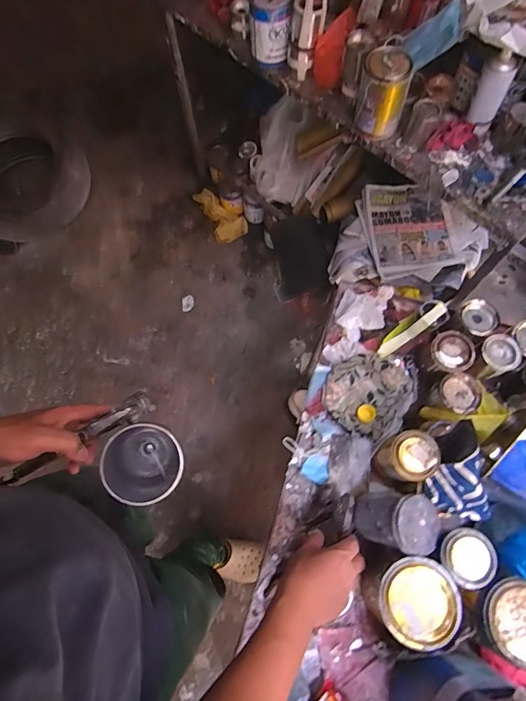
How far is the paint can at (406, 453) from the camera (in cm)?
66.7
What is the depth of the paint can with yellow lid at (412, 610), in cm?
60.9
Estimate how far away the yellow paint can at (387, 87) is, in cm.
92.6
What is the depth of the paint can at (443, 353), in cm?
76.0
